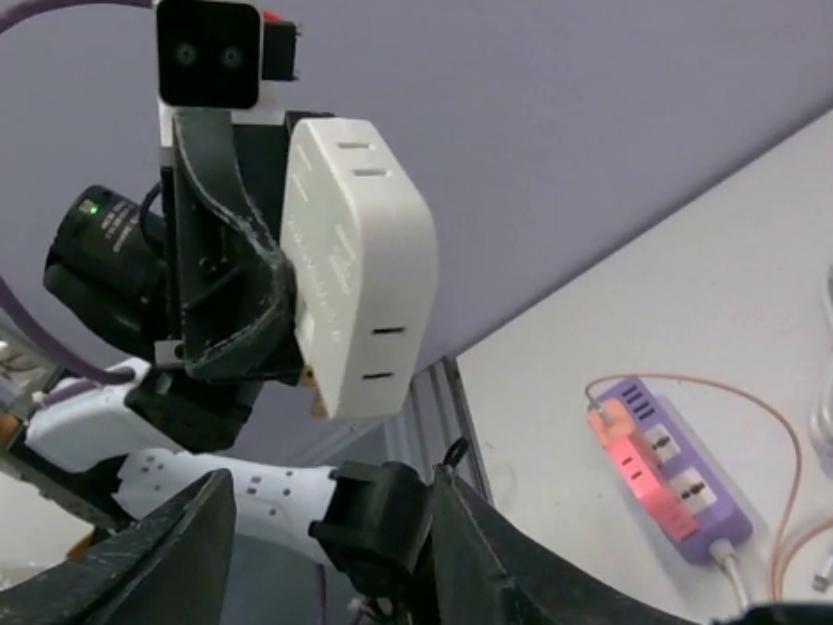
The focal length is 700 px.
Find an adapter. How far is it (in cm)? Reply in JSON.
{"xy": [360, 267], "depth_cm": 13.7}
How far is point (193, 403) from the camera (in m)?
0.38
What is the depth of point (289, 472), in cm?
54.8
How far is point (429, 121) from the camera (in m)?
0.64
